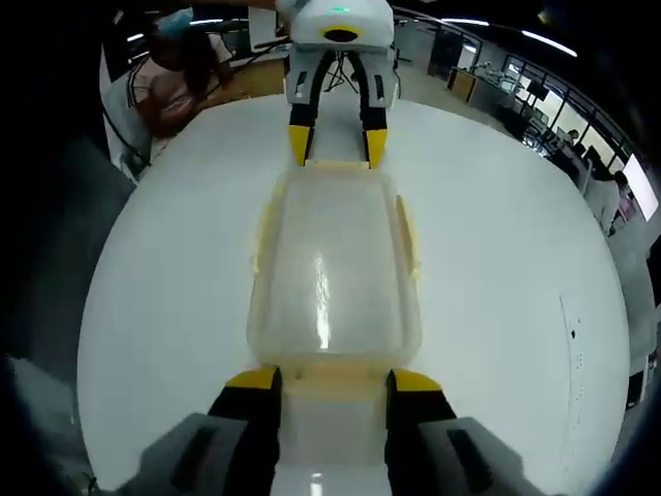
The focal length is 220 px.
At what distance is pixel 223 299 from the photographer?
14.5cm

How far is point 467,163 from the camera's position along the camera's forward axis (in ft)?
0.820

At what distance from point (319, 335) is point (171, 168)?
11.79 inches

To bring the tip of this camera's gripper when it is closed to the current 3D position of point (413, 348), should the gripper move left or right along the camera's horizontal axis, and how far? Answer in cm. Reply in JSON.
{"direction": "right", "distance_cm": 4.4}

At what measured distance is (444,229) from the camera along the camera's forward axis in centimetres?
18.4

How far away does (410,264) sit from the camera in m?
0.156

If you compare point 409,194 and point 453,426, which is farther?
point 409,194

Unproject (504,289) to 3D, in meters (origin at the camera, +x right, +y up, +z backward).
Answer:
(0.163, -0.023, -0.157)

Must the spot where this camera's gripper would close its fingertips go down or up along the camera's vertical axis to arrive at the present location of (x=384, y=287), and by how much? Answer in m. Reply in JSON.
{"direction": "up", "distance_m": 0.039}

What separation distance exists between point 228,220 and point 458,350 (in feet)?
0.719

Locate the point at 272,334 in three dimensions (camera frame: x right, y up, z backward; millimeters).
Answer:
(-39, -45, -132)

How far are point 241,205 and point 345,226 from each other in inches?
4.01

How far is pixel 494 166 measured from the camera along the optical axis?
26.2cm

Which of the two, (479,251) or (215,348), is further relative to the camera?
(479,251)

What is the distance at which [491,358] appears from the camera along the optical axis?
12.8cm

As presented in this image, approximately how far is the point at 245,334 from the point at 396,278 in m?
0.113

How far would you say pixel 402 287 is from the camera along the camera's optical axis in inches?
5.94

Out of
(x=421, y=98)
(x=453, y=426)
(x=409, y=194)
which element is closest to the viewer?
(x=453, y=426)

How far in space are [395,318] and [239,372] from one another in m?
0.112

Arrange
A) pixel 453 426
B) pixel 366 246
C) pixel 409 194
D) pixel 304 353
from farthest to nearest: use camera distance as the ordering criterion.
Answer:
1. pixel 409 194
2. pixel 366 246
3. pixel 304 353
4. pixel 453 426

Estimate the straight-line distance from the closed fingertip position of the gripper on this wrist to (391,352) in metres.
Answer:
0.027

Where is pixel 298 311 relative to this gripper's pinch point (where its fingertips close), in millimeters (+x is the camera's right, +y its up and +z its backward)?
(-32, 26, -7)

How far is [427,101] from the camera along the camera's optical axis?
2311 mm

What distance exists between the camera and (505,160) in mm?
286

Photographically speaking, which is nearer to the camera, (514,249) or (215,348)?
(215,348)

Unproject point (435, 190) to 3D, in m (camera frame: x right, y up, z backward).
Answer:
(0.114, 0.082, -0.210)

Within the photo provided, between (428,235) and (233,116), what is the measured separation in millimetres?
379
